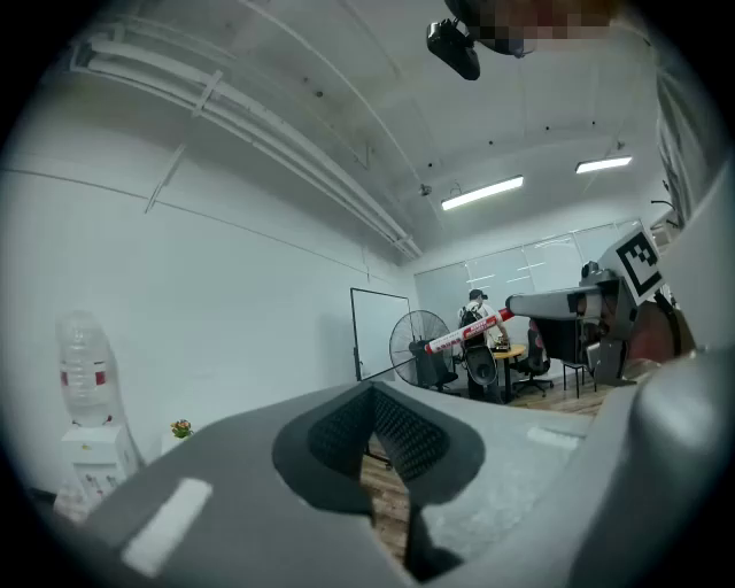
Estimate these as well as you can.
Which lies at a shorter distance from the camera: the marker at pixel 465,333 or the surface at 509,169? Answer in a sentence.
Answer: Of the two, the marker at pixel 465,333 and the surface at 509,169, the one nearest the camera is the marker at pixel 465,333.
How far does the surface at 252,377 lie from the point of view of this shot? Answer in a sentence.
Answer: The camera is separated from the surface at 252,377 by 0.99 m.
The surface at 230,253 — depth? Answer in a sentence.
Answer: The picture puts the surface at 230,253 at a depth of 1.05 m.
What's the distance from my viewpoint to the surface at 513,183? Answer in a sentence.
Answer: Measured from the camera, the surface at 513,183 is 1.59 m away.
